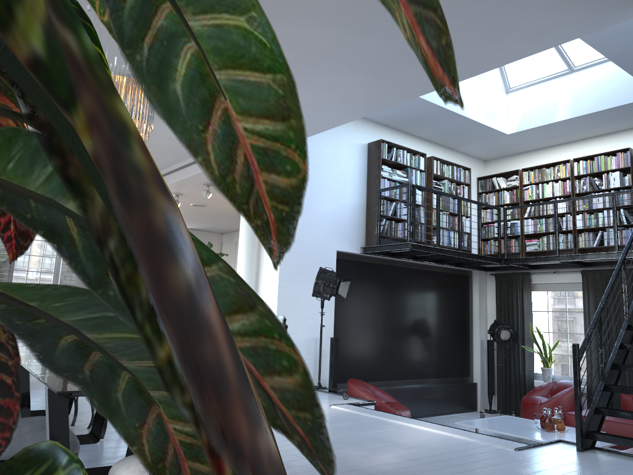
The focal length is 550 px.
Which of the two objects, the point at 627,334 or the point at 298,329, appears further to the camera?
the point at 298,329

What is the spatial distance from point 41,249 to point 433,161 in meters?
8.79

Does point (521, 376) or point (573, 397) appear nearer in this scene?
point (573, 397)

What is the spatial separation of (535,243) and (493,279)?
115 cm

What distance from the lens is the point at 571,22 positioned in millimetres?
4295

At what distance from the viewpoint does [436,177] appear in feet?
29.9

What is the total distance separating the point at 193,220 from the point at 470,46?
29.5 feet

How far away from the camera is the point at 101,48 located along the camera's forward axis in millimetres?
979

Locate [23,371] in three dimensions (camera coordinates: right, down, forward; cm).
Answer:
(-158, 84, 296)

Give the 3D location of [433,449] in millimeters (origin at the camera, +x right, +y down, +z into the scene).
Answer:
(886, 1782, 4166)

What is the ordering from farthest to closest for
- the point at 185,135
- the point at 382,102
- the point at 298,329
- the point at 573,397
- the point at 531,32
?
the point at 573,397 → the point at 298,329 → the point at 382,102 → the point at 531,32 → the point at 185,135

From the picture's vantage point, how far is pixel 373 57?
16.5 feet

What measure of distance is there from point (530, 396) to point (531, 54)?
571 cm

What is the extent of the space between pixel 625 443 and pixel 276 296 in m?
4.15

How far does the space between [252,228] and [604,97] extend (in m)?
8.16

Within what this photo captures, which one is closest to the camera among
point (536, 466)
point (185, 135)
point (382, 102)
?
point (185, 135)

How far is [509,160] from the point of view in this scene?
32.8ft

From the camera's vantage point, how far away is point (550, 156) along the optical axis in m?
9.39

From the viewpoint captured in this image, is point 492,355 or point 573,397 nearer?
point 573,397

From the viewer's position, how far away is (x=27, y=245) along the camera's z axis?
121 centimetres

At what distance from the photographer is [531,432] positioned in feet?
21.4

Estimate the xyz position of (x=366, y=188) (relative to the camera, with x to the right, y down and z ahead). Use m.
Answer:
(0.77, -0.41, 8.33)

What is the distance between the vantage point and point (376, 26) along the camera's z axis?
176 inches
